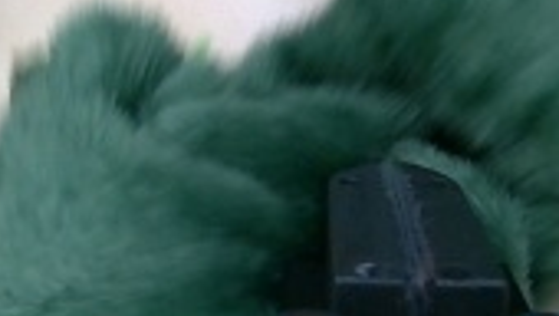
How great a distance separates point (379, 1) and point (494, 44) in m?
0.02

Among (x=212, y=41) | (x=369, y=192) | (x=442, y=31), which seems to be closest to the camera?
(x=369, y=192)

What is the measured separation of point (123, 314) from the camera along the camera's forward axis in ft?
0.29

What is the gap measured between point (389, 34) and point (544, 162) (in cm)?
2.9

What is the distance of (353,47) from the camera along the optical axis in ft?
0.34

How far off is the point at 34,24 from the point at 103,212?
97 mm

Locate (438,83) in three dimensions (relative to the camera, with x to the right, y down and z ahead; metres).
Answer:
(0.022, -0.010, 0.097)

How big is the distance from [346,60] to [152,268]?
0.04 meters

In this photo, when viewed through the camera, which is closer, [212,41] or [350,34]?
[350,34]

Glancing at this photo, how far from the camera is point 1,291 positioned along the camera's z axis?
9.1 cm

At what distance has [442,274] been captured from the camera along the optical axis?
75 mm

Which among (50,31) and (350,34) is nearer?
(350,34)

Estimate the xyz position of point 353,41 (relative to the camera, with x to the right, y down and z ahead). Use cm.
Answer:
(1.1, -1.7, 10.1)

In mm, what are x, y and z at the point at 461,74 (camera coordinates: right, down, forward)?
(29, -13, 114)

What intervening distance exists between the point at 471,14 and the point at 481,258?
1.92 inches

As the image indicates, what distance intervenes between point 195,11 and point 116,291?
0.10 metres

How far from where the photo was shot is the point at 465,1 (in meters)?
0.11

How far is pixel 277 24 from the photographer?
164 mm

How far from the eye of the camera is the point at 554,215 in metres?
0.10

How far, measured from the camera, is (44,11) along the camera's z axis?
0.18 metres

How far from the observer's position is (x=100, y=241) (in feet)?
0.30

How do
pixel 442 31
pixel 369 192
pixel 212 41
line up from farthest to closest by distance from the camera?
pixel 212 41
pixel 442 31
pixel 369 192
